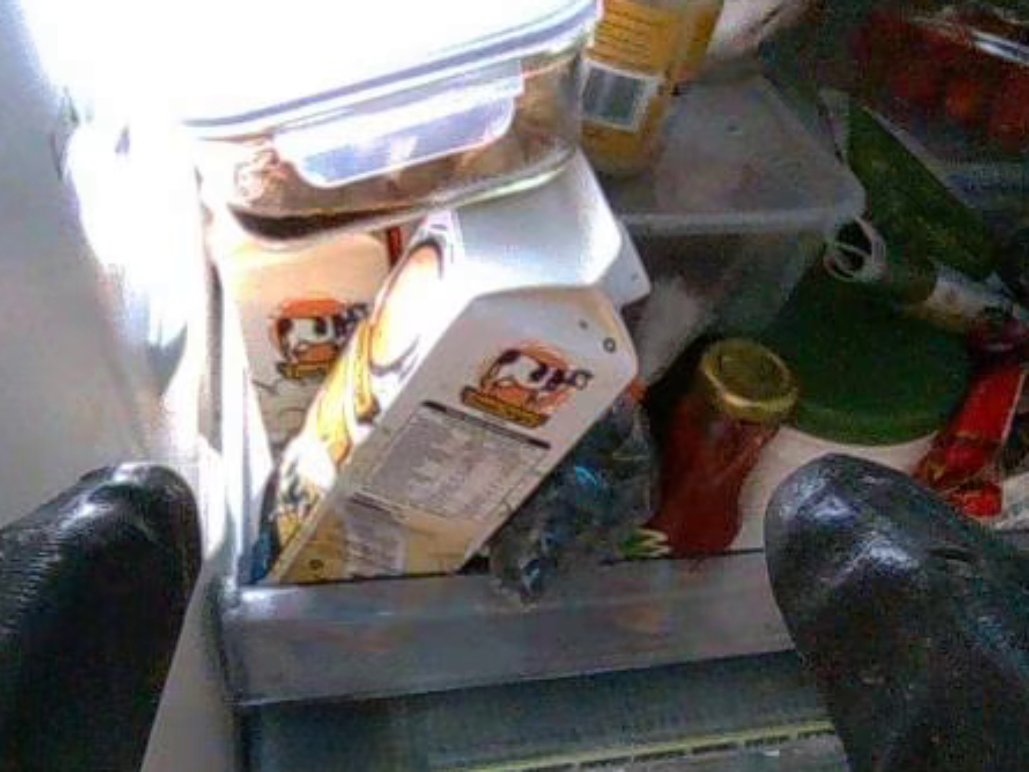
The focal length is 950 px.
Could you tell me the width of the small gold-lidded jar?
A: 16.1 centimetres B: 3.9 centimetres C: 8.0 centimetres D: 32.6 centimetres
B: 3.9 centimetres
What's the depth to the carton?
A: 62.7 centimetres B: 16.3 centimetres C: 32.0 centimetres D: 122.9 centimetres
C: 32.0 centimetres
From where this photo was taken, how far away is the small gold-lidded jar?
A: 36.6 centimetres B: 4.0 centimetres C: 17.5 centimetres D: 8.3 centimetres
A: 36.6 centimetres
